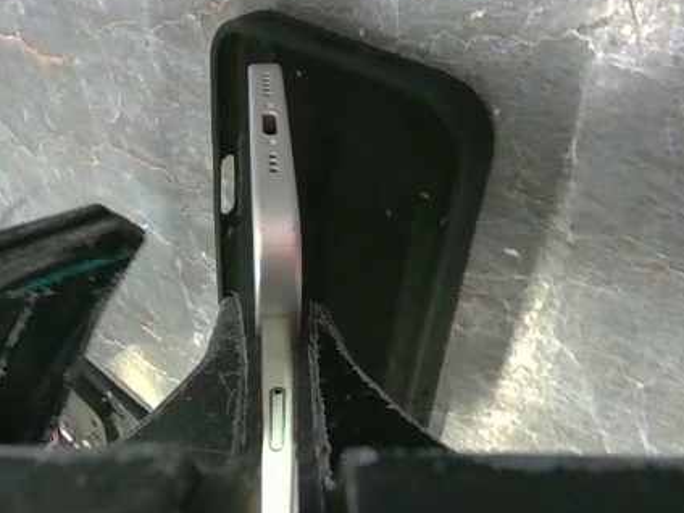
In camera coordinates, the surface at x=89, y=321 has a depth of 20.5 centimetres.
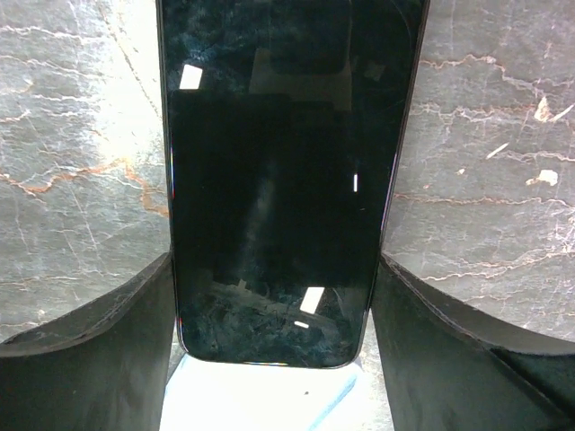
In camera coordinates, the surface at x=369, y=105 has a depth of 11.5 centimetres.
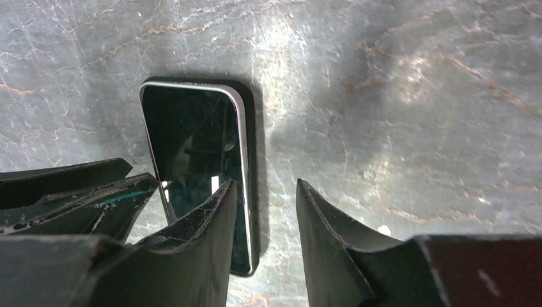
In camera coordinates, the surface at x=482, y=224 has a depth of 15.2 centimetres.
